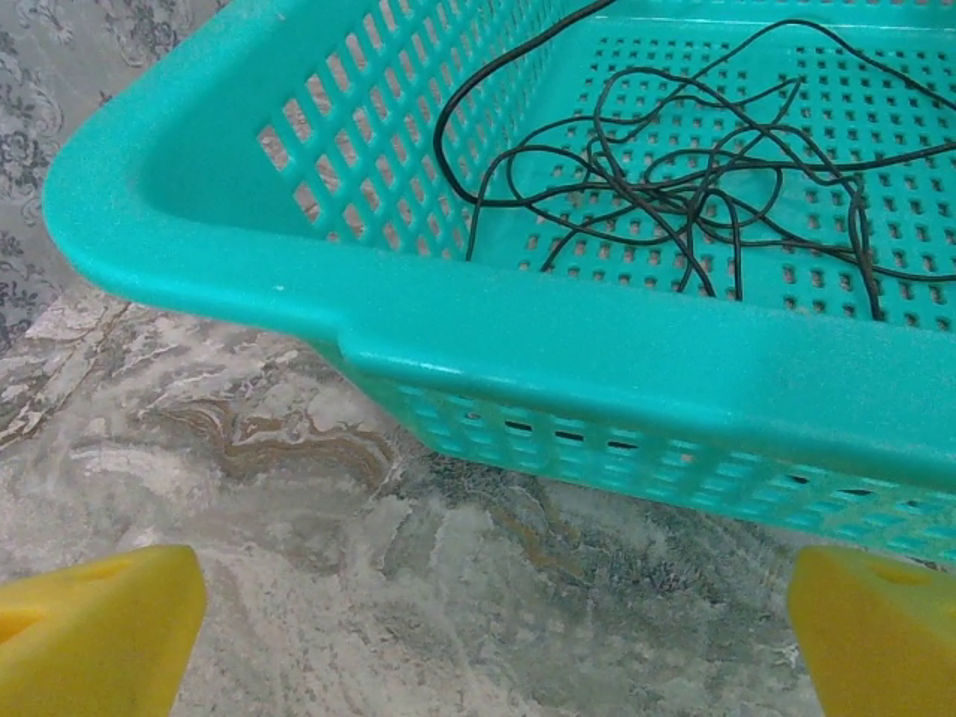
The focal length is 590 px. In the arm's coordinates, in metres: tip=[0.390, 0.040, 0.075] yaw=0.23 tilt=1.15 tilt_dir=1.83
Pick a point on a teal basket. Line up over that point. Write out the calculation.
Teal basket: at (260, 187)
Spot straight below the gripper: (509, 666)
Error right in the image ~ -0.043 m
Error up in the image ~ 0.065 m
Image right, in the arm's axes = (cos(yaw), sin(yaw)) = (cos(0.23), sin(0.23)) = (0.974, 0.228)
Image up, in the arm's axes = (-sin(yaw), cos(yaw)) = (-0.228, 0.974)
Move = error right * image right + error up * image up = -0.043 * (0.974, 0.228) + 0.065 * (-0.228, 0.974) = (-0.057, 0.054) m
New position = tip + move = (0.390, 0.040) + (-0.057, 0.054) = (0.333, 0.094) m
Distance to move = sqrt((-0.057)**2 + 0.054**2) = 0.079 m
Lined up to begin with (within 0.02 m)? 0.079 >= 0.02, so no
